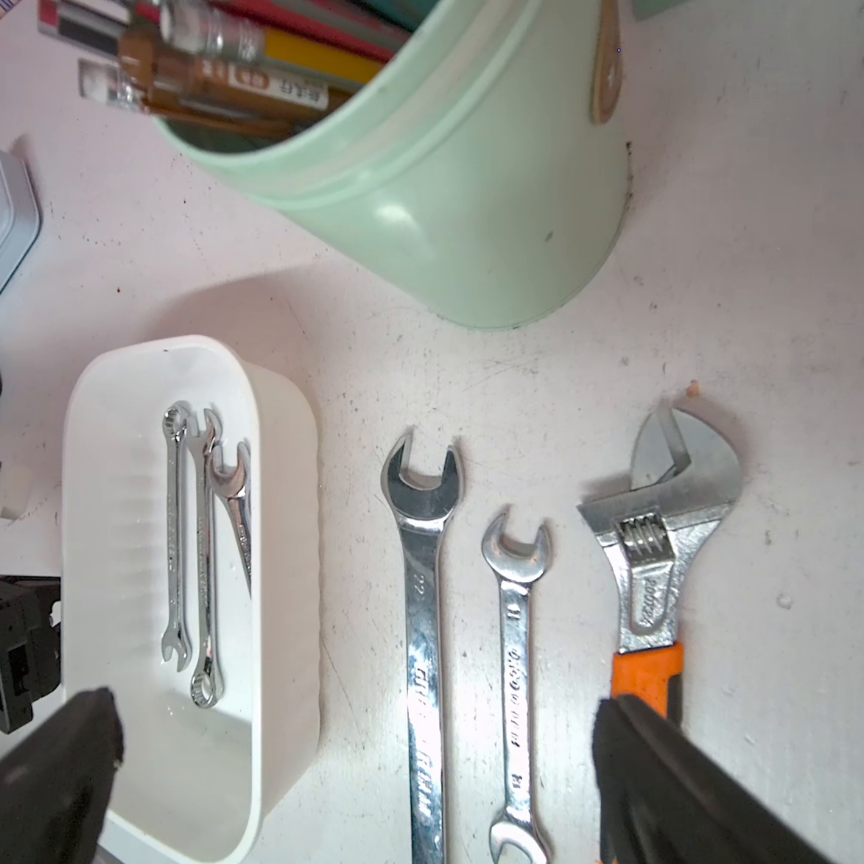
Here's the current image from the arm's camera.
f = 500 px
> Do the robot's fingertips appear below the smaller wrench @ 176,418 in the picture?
Yes
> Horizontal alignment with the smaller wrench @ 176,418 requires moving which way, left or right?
Left
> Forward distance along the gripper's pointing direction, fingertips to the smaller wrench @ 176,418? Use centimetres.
Approximately 25.7 cm
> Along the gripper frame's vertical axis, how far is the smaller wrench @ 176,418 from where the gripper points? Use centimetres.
Down by 5.5 cm
